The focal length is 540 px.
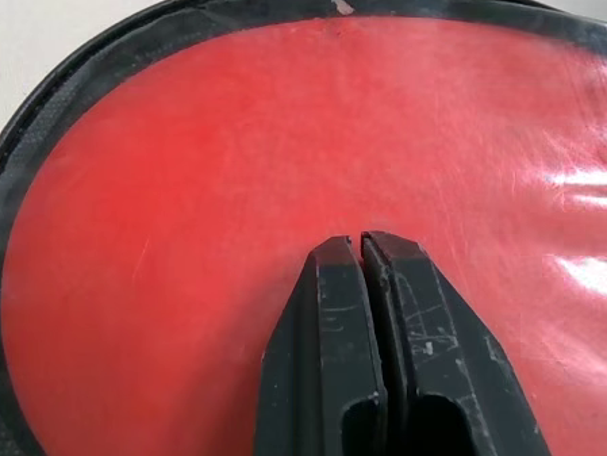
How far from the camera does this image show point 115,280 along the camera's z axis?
0.343 feet

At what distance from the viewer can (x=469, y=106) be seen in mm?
138

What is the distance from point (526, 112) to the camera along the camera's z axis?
137mm

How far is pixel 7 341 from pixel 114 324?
0.061 ft

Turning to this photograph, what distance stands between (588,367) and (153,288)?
3.32 inches

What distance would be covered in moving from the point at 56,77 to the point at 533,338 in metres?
0.123

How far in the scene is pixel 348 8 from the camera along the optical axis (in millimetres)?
155

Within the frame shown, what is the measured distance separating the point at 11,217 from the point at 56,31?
0.338ft

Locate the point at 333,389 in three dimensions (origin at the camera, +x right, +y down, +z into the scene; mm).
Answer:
(3, 18, 62)

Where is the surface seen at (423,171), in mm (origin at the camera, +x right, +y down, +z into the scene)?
(29, -14, 126)

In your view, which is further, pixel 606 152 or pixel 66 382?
pixel 606 152

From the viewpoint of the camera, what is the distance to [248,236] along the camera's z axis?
11.3cm

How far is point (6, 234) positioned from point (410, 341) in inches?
3.31

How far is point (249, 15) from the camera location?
151 mm

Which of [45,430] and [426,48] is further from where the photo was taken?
[426,48]

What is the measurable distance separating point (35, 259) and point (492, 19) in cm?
13.9

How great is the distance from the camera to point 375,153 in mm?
129

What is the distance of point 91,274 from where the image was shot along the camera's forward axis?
10.5 centimetres

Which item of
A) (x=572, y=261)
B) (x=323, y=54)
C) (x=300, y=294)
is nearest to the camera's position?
(x=300, y=294)

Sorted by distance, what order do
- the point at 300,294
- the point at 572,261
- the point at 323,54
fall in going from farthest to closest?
the point at 323,54 → the point at 572,261 → the point at 300,294

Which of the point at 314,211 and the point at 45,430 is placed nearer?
the point at 45,430

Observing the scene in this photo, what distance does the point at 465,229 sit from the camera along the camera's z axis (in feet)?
0.386

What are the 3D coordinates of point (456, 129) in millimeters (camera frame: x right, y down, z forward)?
(39, -25, 134)
